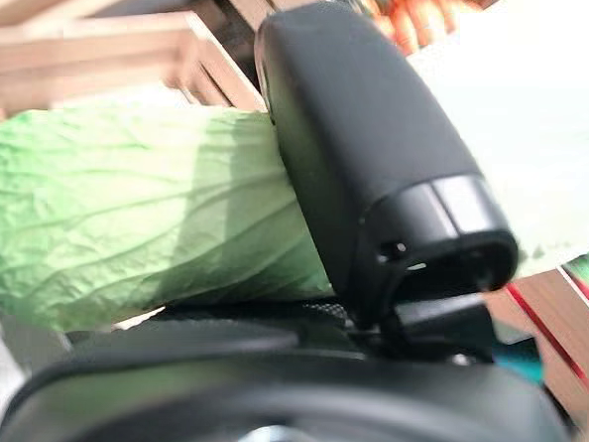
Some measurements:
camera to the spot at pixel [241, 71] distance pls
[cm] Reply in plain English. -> Estimated at 56.4 cm.
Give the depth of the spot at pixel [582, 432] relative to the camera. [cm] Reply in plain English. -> It's 43.5 cm away.
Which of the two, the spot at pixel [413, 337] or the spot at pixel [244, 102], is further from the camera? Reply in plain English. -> The spot at pixel [244, 102] sits farther back.
